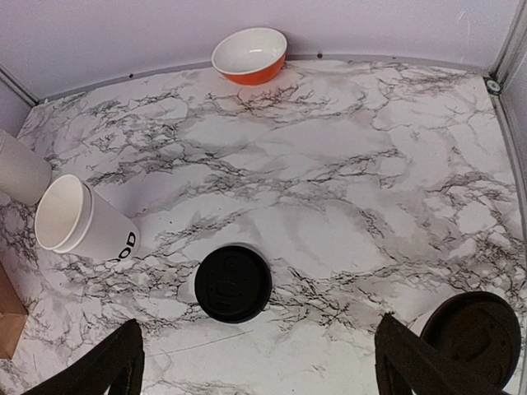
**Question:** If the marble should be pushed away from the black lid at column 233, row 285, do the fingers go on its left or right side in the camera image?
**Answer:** left

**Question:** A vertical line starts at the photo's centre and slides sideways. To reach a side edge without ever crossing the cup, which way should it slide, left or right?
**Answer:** right

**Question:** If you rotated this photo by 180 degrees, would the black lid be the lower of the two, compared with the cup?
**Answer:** no

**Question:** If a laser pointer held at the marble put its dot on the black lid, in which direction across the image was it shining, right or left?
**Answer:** left

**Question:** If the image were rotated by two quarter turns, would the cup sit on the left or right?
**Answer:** right

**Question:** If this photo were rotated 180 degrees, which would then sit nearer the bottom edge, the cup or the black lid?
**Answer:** the cup

